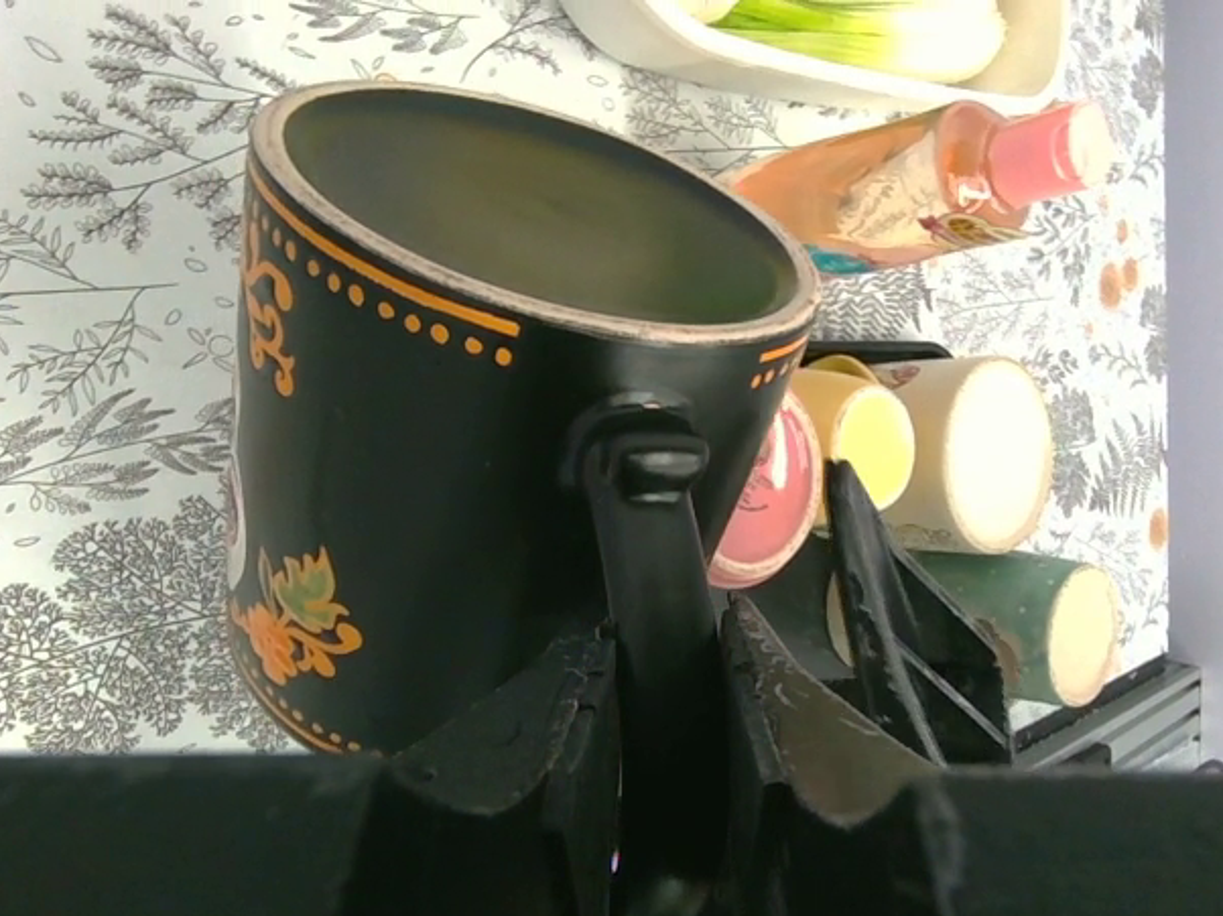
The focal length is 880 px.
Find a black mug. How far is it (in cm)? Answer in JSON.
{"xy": [531, 305], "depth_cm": 11.7}
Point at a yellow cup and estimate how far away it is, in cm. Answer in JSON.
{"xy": [860, 417], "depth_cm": 38.5}
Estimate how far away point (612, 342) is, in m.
0.119
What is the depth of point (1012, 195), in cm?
32.3
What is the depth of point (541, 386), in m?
0.121
